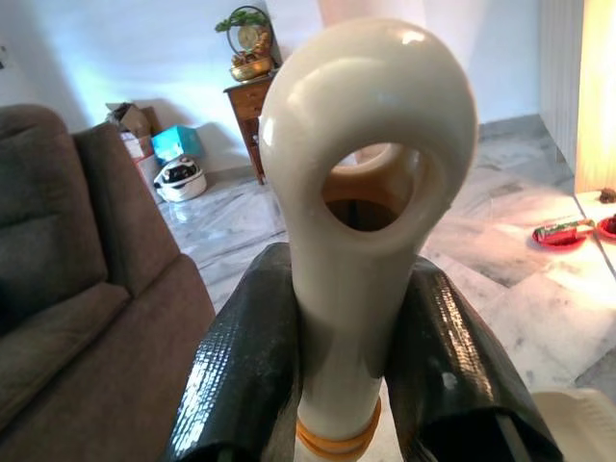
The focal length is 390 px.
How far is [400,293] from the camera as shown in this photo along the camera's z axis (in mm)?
71

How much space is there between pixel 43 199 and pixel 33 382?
1.130ft

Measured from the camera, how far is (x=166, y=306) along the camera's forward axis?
92.9 cm

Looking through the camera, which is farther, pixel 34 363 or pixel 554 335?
pixel 554 335

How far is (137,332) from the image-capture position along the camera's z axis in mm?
851

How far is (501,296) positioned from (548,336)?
19.4cm

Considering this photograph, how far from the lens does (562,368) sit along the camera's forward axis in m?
0.933

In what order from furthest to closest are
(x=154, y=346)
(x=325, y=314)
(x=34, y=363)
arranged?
(x=154, y=346) → (x=34, y=363) → (x=325, y=314)

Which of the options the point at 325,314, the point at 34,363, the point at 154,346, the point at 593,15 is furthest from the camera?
the point at 593,15

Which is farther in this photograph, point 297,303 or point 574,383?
point 574,383

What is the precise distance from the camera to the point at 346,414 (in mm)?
90

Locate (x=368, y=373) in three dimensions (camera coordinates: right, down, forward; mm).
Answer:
(12, 30, 82)

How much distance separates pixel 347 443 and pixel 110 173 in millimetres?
895

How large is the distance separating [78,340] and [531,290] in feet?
3.972

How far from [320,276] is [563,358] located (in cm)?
113.0

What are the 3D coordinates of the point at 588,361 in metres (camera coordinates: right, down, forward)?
(0.661, 0.315, 0.932)

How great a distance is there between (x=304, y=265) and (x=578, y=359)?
1.134 m

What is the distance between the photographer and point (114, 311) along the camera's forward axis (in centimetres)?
82.6

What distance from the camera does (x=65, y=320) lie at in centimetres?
76.4

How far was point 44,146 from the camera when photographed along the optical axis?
2.540ft

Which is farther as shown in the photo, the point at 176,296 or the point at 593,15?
the point at 593,15

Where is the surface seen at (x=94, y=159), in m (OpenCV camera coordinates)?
(-0.465, -0.150, 0.841)

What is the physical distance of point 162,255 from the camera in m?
0.952
